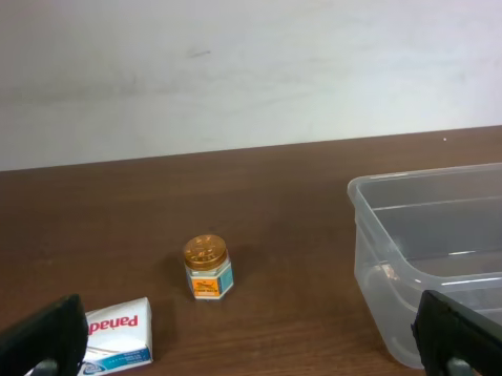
Q: How far left or right of the fingertips is the jar at (205, 250)?
A) 43mm to the left
B) 43mm to the right
A: A
Q: How far apart sideways are the gripper tips and the container at (474, 231), and in what direction?
A) 211mm to the right
B) 211mm to the left
A: A
Q: How far ahead of the fingertips is the jar at (205, 250), measured along the gripper's pointing direction?
A) 174mm
B) 260mm
A: A
Q: How far in the gripper's pointing direction does the container at (474, 231) lie beyond the fingertips?
A) 204mm
B) 527mm
C) 846mm
D) 328mm
A: A
